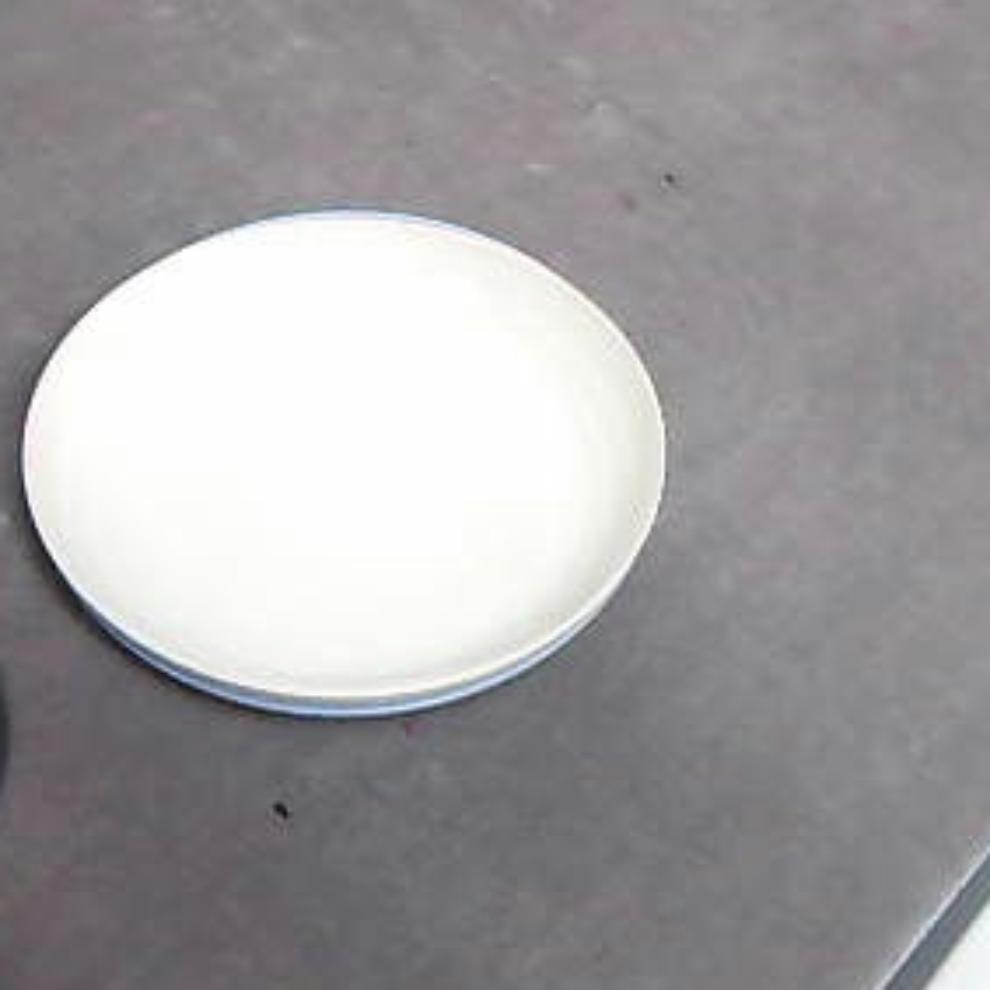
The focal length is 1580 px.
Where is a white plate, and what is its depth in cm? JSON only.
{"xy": [344, 460], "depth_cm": 53.4}
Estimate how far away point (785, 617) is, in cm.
52.4
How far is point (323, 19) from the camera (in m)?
0.689
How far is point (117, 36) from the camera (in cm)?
66.5
